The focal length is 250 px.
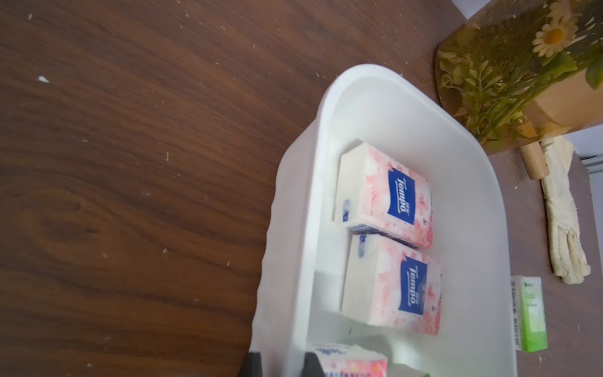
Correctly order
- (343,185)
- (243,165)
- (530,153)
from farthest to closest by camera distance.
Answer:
1. (530,153)
2. (343,185)
3. (243,165)

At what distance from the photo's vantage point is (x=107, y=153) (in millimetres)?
116

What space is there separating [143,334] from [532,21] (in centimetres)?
36.4

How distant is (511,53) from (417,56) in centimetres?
8.0

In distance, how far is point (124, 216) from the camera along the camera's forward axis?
0.371 ft

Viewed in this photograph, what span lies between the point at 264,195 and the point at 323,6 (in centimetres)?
16.7

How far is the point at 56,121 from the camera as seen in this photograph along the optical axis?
108 mm

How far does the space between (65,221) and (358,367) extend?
14.1cm

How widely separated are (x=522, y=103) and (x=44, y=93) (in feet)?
1.195

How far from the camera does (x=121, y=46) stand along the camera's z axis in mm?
130

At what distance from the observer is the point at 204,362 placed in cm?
11.6

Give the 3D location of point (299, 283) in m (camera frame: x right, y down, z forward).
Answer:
(-0.001, 0.032, 0.087)

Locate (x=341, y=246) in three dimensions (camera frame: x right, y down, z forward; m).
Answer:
(0.028, 0.039, 0.174)

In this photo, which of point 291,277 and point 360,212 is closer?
point 291,277

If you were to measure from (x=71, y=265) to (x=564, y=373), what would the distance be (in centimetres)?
61.3

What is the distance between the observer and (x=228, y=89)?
159mm

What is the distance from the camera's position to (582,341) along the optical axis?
17.51 inches

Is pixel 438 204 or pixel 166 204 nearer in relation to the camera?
pixel 166 204

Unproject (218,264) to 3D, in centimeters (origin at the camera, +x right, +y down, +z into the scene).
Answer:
(-4.6, 4.0, 13.1)

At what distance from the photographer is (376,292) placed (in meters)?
0.150

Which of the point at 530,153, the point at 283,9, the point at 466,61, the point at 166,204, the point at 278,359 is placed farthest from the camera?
the point at 530,153

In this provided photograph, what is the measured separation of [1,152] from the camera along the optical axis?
0.314 feet

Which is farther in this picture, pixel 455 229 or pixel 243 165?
pixel 455 229
